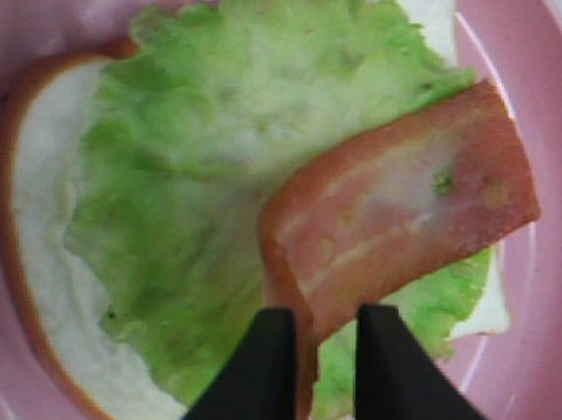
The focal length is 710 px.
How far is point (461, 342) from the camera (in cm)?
23.3
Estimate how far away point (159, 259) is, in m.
0.159
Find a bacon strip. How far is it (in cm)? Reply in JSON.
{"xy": [426, 188], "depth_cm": 18.9}
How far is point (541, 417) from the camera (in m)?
0.228
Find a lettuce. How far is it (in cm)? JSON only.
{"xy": [249, 82], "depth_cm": 17.2}
